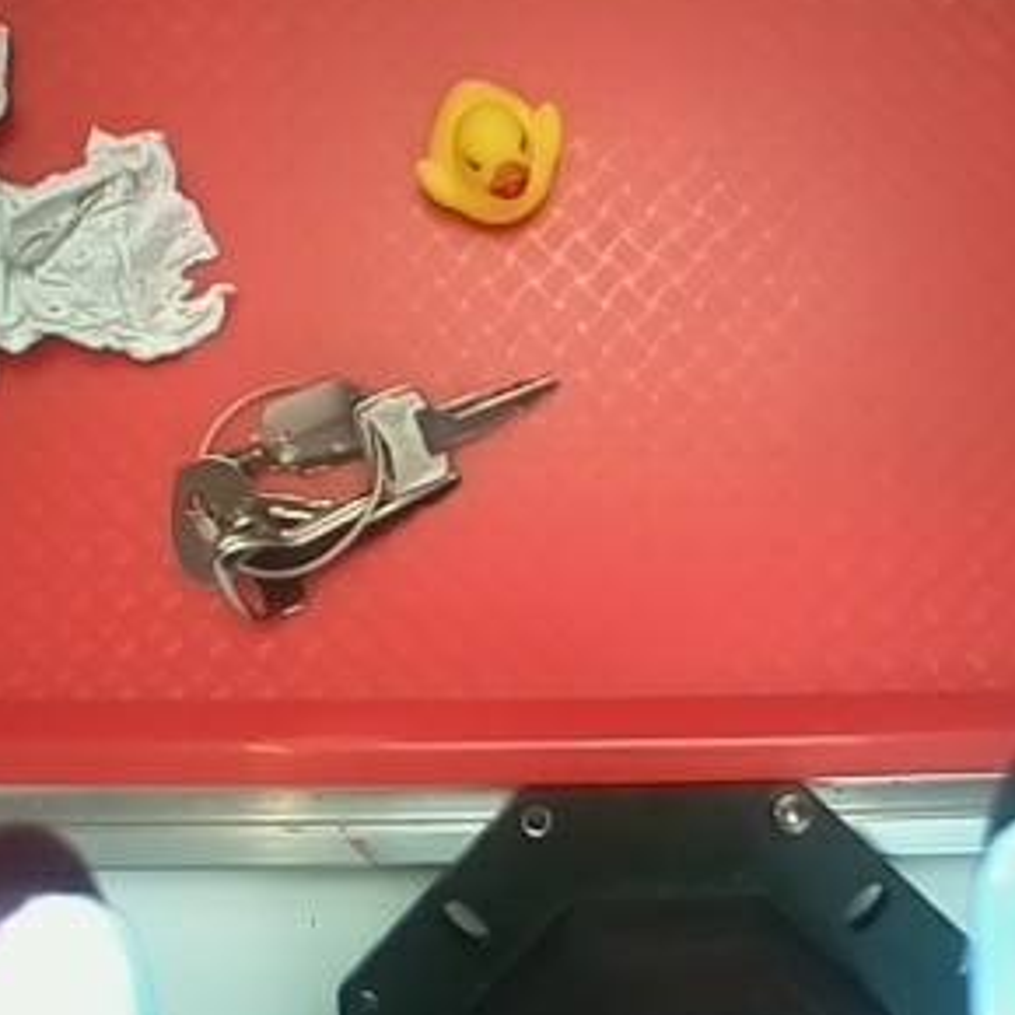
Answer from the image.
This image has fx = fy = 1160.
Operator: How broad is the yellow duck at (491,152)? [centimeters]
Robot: 3.1
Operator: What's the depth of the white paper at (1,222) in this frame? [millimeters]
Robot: 260
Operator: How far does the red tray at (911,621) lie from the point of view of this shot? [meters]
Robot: 0.285
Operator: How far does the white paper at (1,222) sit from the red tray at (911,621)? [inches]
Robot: 9.3
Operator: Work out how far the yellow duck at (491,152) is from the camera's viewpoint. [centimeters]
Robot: 26.7
